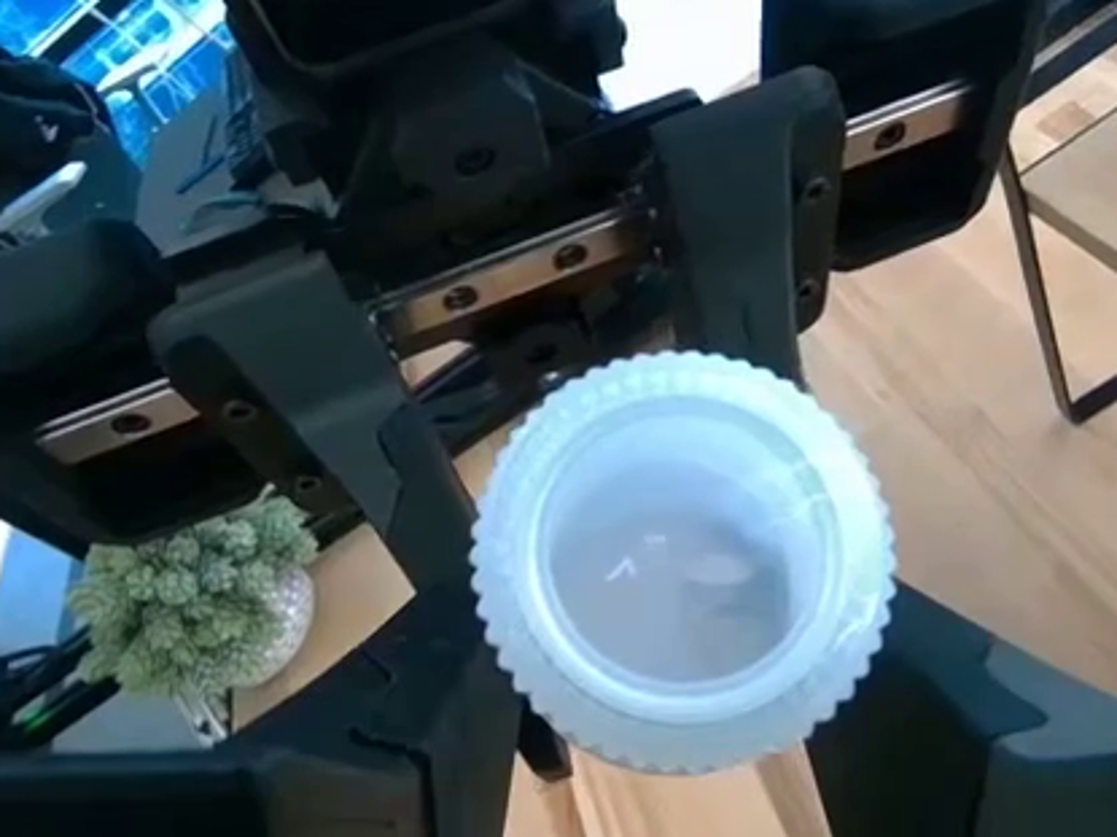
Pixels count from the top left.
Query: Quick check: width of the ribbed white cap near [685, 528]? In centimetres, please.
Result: My estimate is 3.6 centimetres.
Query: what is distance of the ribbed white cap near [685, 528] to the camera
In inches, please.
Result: The depth is 3.1 inches.
